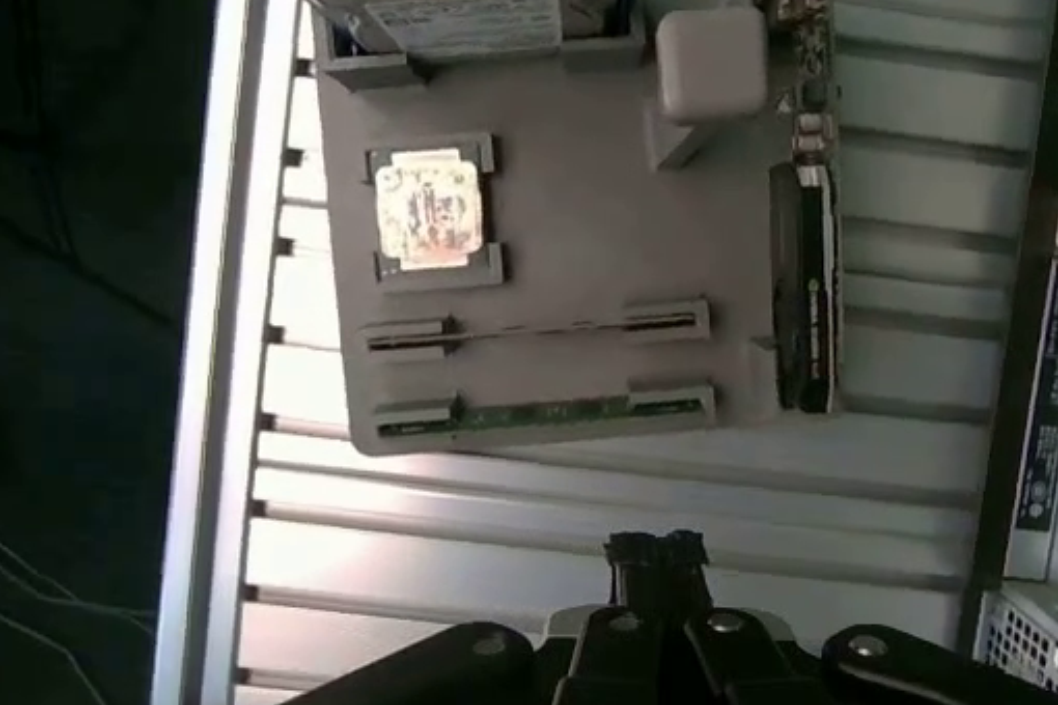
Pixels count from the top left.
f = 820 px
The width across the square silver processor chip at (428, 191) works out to 4.3 cm.
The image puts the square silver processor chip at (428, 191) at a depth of 34.2 cm.
